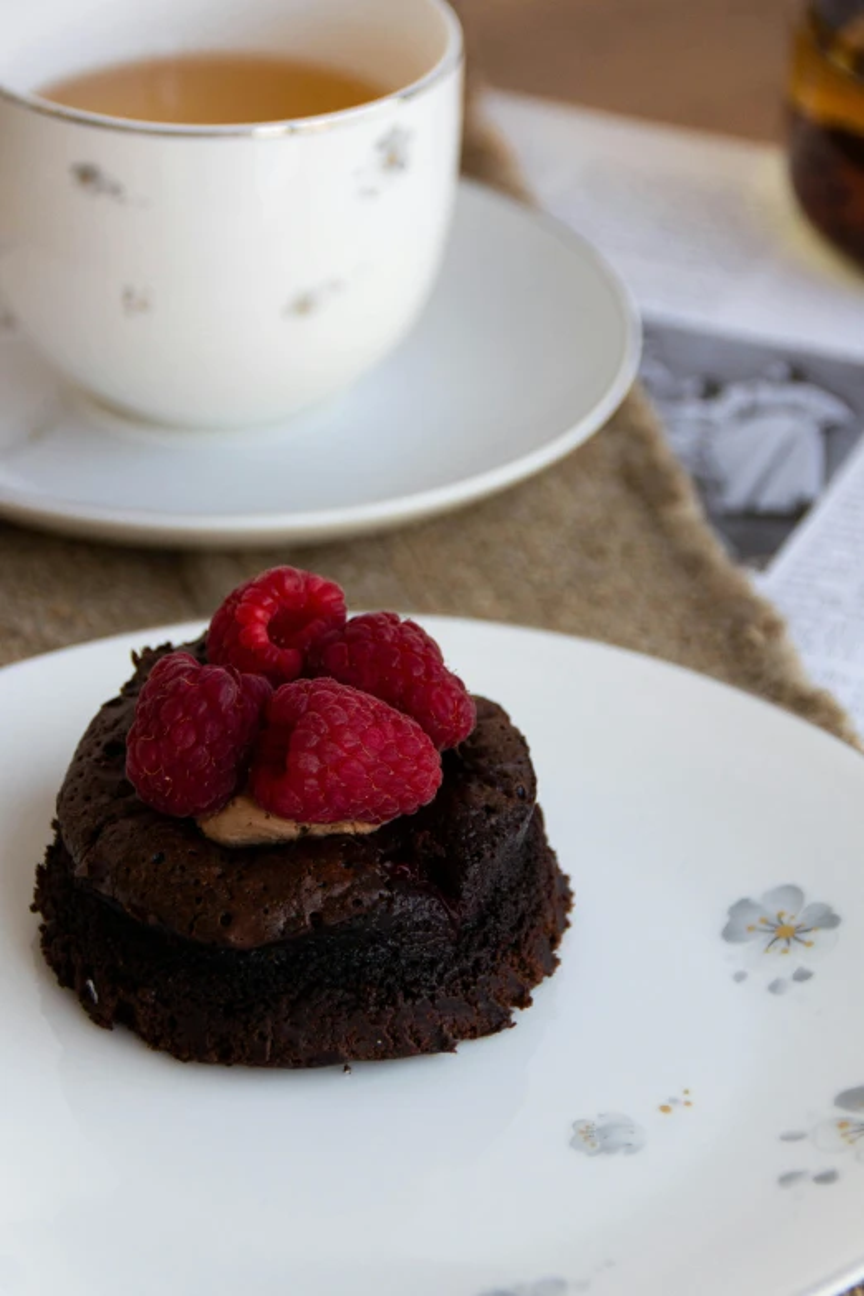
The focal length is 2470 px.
How wide do my fingers need to spread to hold the raspberry seen at x=340, y=757? I need it in cm.
about 1.7 cm
For my lab report, what is the width of the chocolate cake? I need it in cm.
about 7.1 cm
